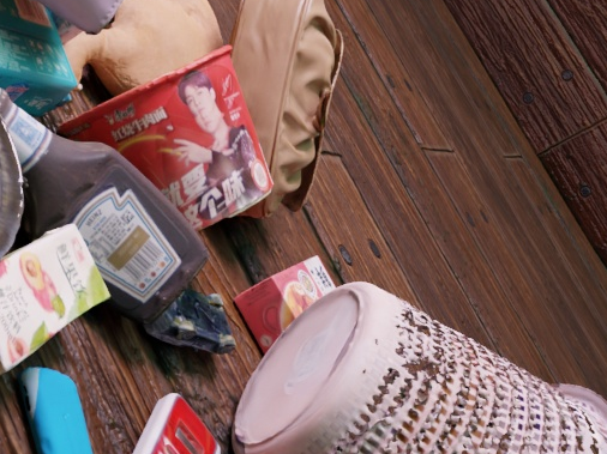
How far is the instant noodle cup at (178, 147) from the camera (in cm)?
78.7
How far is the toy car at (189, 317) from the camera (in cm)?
77.0
